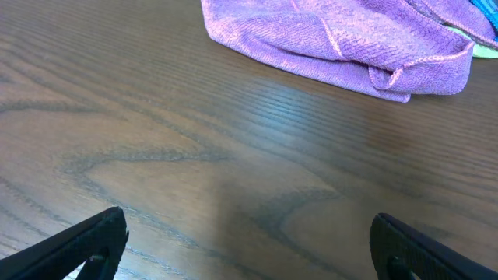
### how far to the purple microfibre cloth located at column 374, row 47 from gripper tips in each direction
Report lengths in cm.
The move is 9.6 cm right, 5.6 cm up and 13.0 cm forward.

### I need to point straight at the green cloth located at column 483, row 51. How much left/right, how much up/down, in cm?
Roughly 22.3 cm right and 4.8 cm up.

### Would moving the gripper 10 cm in its pointing direction leave it still before the green cloth located at column 483, row 51? Return a boolean.
True

